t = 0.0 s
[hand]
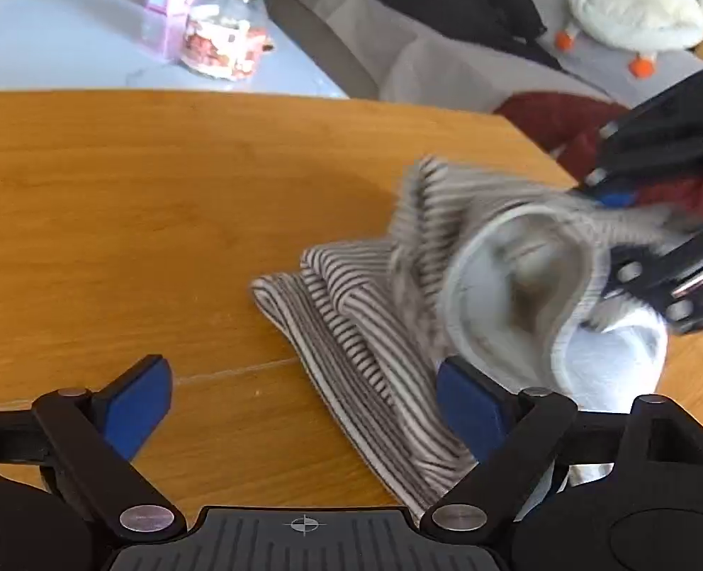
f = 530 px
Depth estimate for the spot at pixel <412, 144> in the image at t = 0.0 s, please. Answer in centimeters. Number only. 45.6
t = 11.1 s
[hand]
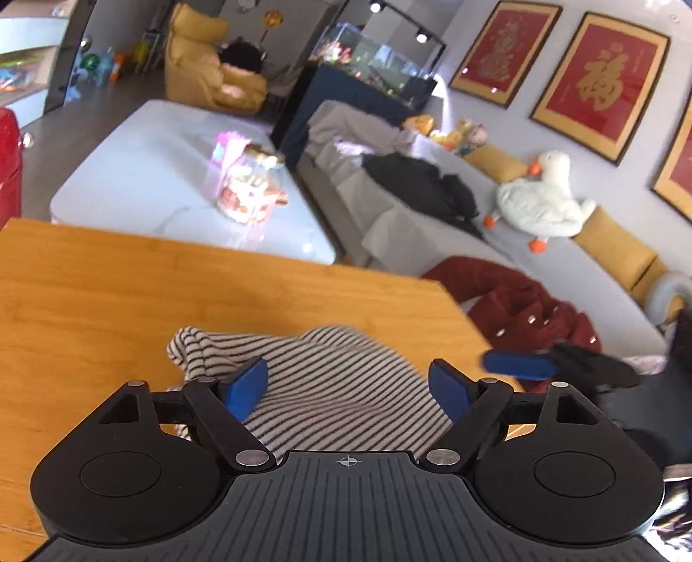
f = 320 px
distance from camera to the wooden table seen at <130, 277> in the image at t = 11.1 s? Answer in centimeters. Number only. 22.1
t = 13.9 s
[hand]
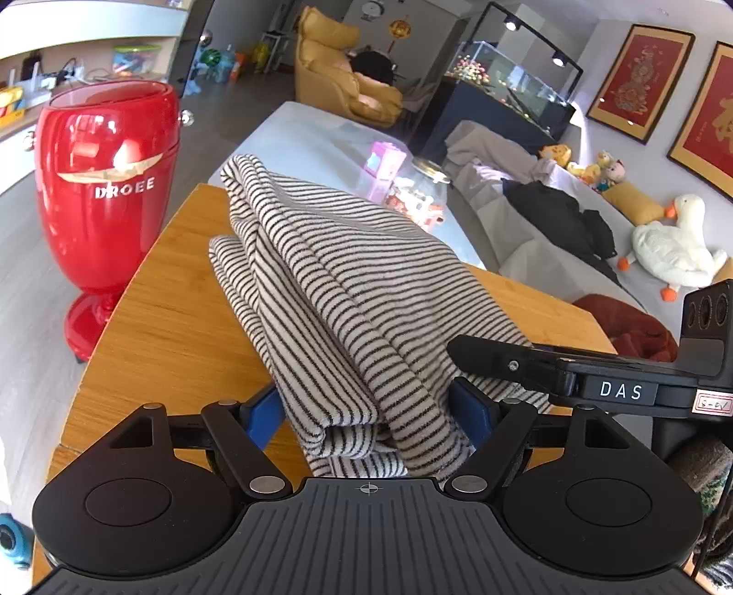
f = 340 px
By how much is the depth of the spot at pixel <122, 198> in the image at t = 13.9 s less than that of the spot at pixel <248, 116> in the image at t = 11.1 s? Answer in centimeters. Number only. 165.8
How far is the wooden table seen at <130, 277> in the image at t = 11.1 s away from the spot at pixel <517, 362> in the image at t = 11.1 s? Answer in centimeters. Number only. 30.4
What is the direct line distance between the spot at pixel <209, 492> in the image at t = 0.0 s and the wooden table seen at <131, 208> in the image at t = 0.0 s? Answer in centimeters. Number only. 16.6
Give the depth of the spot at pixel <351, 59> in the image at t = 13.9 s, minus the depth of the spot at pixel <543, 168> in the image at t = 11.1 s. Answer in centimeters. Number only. 150.7
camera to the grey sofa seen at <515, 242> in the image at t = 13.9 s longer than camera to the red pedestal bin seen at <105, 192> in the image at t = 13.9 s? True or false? True
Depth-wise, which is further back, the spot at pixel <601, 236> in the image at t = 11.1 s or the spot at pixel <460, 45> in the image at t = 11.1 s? spot at pixel <460, 45> in the image at t = 11.1 s
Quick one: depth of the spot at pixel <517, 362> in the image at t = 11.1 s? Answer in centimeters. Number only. 20.3
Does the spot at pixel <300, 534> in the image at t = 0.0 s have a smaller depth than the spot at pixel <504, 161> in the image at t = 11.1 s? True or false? True
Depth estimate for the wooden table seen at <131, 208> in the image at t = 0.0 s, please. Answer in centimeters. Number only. 27.1
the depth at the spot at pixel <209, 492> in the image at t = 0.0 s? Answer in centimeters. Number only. 17.8
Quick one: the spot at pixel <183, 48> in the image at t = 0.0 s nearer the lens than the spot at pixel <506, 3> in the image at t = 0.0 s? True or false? True
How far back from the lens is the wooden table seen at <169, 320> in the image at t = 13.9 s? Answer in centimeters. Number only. 16.8
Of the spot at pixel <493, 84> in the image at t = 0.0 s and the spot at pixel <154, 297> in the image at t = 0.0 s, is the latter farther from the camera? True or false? False
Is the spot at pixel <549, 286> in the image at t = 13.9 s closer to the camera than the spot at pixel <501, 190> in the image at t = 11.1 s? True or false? True
